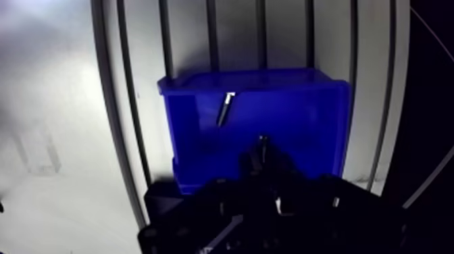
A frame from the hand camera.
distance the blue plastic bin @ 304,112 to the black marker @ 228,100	8.5 centimetres
